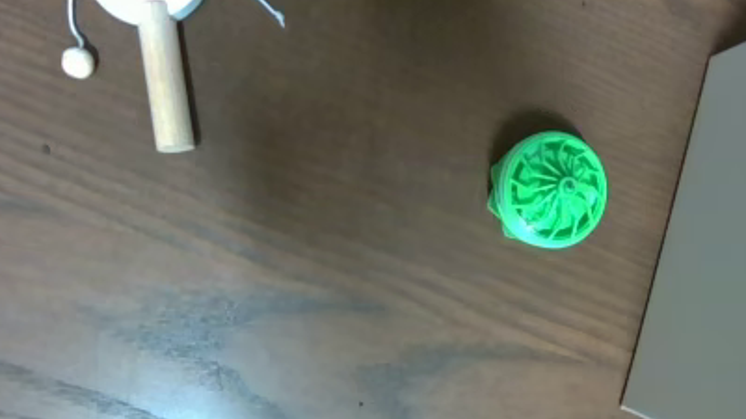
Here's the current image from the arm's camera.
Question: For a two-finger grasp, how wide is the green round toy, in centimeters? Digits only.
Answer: 5.1

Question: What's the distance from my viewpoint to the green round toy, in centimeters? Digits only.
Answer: 26.4

